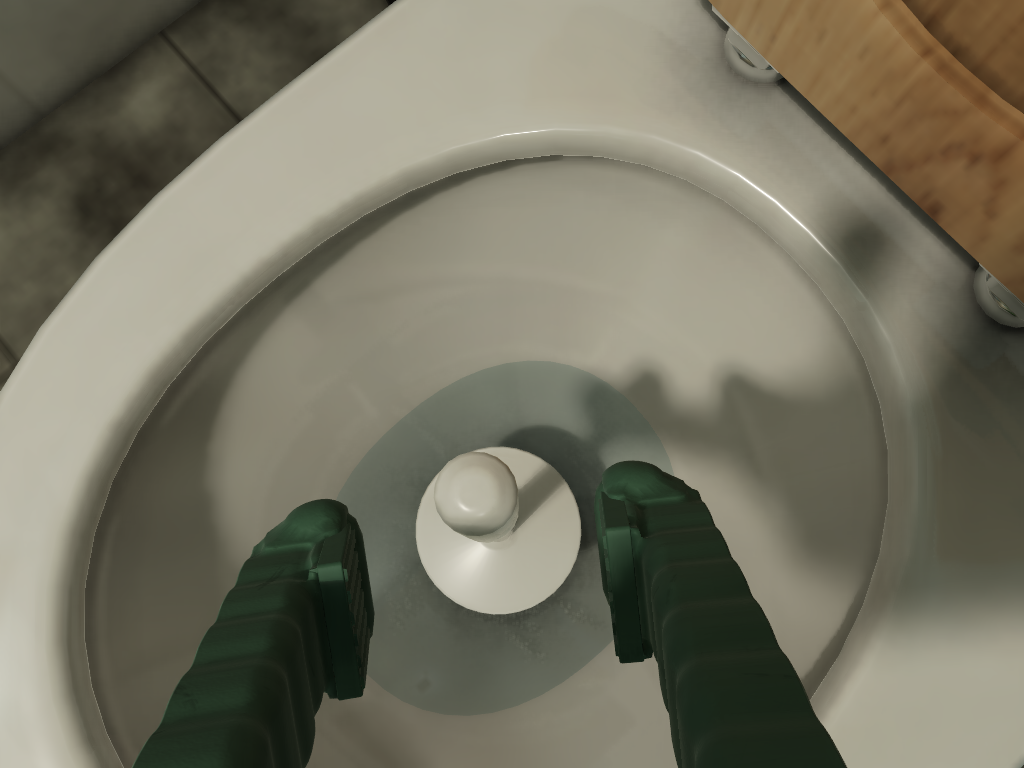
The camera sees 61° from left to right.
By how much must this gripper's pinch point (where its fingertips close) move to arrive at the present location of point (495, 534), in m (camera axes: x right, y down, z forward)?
(0.003, -0.002, 0.031)

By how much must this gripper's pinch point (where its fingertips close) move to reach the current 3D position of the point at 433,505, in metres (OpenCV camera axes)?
(-0.036, 0.021, 0.257)

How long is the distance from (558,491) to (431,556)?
0.079 meters

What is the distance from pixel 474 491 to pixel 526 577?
0.818 ft

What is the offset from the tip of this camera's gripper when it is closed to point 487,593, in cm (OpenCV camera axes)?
(-0.6, 6.8, 24.6)

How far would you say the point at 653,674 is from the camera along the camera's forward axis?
18.06 inches

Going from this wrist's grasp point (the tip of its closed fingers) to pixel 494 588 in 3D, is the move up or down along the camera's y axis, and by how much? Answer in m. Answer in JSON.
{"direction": "down", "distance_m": 0.065}

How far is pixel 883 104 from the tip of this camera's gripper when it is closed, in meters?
0.209

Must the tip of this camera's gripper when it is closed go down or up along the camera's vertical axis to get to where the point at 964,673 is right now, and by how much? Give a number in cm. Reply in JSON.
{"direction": "down", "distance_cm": 6.4}

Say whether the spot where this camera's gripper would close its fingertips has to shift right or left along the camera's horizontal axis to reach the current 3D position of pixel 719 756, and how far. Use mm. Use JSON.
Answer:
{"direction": "right", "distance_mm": 33}

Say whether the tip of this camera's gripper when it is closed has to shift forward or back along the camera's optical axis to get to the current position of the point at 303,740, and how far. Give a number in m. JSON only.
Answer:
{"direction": "back", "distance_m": 0.068}

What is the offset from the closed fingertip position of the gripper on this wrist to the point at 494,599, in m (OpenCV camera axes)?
(-0.002, 0.071, 0.246)

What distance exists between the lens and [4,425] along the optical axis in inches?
14.02

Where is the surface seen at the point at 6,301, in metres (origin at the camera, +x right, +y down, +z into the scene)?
(-0.465, -0.076, 0.797)

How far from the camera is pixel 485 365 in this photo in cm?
53.4

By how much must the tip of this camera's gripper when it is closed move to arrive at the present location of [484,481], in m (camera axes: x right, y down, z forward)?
(0.000, -0.020, 0.011)

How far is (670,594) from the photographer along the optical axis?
160mm

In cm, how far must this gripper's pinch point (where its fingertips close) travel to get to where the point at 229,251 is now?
20.9

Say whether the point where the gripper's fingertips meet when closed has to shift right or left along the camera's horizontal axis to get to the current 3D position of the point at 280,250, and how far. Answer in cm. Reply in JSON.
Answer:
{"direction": "left", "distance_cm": 9.3}
